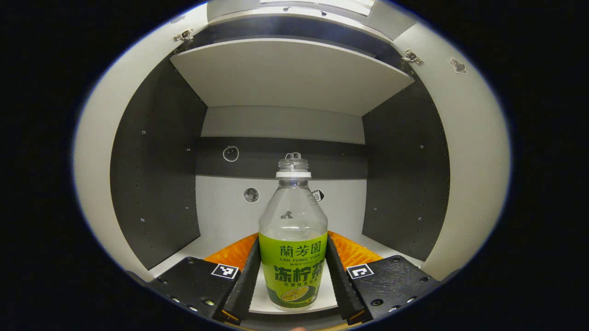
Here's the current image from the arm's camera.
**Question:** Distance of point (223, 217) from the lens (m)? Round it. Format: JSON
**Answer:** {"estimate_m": 0.30}

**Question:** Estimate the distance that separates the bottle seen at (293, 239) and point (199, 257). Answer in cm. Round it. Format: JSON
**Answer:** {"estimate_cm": 29}

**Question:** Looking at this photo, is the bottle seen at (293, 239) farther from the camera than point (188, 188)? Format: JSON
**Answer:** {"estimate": false}

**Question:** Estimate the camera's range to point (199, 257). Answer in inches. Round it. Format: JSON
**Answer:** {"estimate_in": 8}

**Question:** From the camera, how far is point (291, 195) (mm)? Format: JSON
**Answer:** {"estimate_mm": 111}

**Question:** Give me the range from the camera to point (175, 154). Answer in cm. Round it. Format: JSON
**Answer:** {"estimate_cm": 22}

